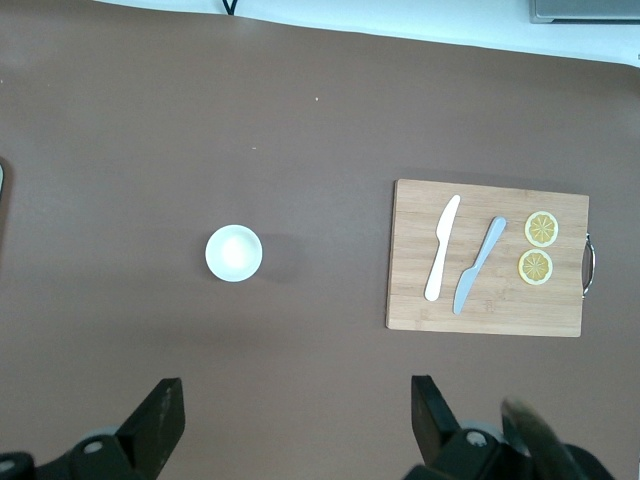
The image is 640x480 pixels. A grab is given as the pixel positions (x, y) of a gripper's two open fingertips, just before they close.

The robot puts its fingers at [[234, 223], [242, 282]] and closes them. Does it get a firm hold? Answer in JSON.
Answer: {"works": true}

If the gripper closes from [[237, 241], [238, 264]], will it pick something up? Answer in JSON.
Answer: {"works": false, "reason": "too_narrow"}

